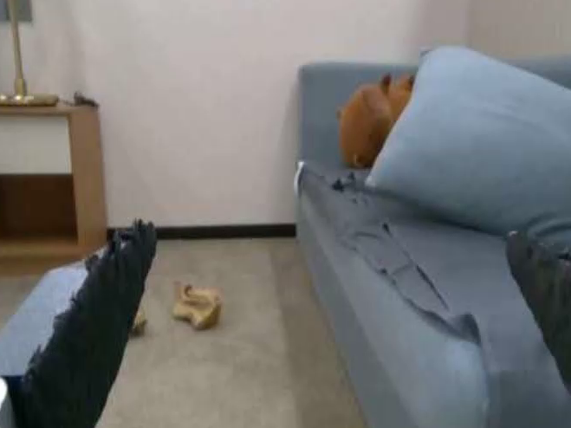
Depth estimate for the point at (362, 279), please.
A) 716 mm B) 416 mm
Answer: A
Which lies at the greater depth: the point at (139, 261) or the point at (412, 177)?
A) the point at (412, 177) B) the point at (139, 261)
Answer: A
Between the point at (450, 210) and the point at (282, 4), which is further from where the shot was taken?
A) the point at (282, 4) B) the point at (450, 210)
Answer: A
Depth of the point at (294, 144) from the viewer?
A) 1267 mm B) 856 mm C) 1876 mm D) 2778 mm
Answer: C
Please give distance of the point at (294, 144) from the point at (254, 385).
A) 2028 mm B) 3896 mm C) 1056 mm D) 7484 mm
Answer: C
